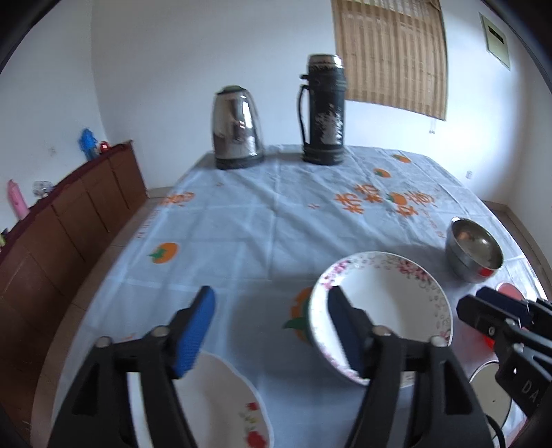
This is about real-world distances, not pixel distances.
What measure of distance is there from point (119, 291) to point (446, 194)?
0.80m

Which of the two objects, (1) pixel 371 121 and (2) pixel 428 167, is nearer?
(2) pixel 428 167

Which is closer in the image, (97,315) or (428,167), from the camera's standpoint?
(97,315)

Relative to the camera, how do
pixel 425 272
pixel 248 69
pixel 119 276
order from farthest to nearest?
pixel 248 69, pixel 119 276, pixel 425 272

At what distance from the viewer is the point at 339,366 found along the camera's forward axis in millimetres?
149

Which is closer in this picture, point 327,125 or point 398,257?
point 398,257

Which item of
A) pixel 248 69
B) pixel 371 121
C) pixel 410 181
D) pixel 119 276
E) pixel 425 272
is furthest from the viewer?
pixel 371 121

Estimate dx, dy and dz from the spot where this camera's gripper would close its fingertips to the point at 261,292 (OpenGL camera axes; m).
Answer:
(-0.011, -0.038, -0.135)

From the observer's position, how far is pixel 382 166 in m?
0.57

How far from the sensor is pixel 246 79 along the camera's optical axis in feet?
4.65

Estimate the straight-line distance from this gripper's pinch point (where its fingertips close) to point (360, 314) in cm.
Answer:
6.3

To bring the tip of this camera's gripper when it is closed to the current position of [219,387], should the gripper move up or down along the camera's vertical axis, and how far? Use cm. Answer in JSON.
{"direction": "down", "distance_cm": 11.0}

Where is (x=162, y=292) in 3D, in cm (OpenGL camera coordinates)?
(-15.4, -8.2, -26.9)

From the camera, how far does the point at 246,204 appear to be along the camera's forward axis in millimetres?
430

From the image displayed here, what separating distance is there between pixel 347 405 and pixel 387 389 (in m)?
0.16

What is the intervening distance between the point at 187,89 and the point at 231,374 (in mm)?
2095

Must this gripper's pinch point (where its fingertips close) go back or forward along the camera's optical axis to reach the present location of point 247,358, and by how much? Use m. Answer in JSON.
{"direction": "forward", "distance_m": 0.067}

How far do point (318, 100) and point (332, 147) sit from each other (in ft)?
0.46

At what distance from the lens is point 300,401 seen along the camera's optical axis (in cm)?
15.6

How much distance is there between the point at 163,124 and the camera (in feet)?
5.62

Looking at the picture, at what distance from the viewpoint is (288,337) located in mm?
215

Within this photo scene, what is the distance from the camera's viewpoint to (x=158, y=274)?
29.6 centimetres

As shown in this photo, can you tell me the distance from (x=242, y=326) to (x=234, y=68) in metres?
1.91

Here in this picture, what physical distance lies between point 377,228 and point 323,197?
0.449ft

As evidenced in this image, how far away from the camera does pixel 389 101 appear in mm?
1386

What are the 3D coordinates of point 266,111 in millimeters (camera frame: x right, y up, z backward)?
(-28, 1072, -1601)

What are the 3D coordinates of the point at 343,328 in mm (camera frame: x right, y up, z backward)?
(33, -42, -84)
